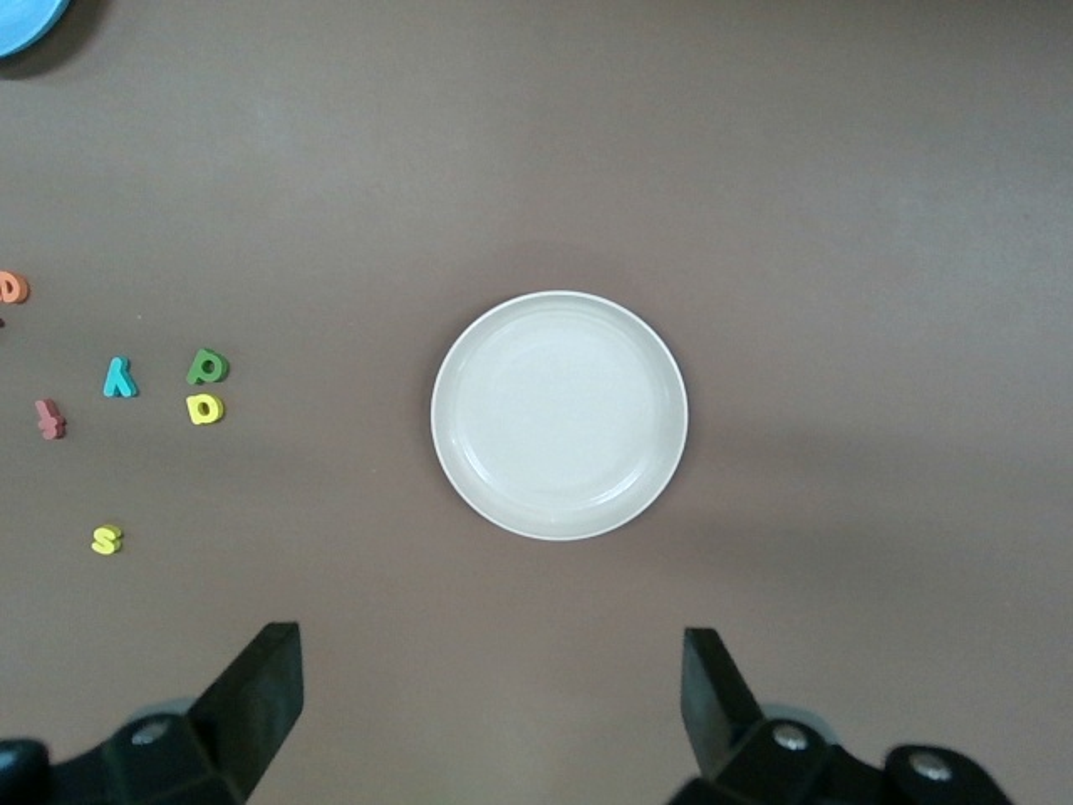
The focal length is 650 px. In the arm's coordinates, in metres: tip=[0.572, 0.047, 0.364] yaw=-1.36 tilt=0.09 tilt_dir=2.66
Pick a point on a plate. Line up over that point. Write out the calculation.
Plate: pixel (560, 411)
Going straight down, the gripper lands at: (547, 397)
Gap right in the image ≈ 0.011 m
Gap up in the image ≈ -0.012 m
Image right, in the arm's axes = (cos(yaw), sin(yaw)) = (cos(-1.36), sin(-1.36)) = (0.209, -0.978)
Image up, in the arm's axes = (-sin(yaw), cos(yaw)) = (0.978, 0.209)
Move = gap right × image right + gap up × image up = 0.011 × (0.209, -0.978) + (-0.012) × (0.978, 0.209) = (-0.009, -0.013) m
New position = tip + move = (0.572, 0.047) + (-0.009, -0.013) = (0.563, 0.034) m
Length of the move = √((-0.009)² + (-0.013)²) = 0.016 m
Lined up already (within 0.02 m)? 0.016 < 0.02, so yes
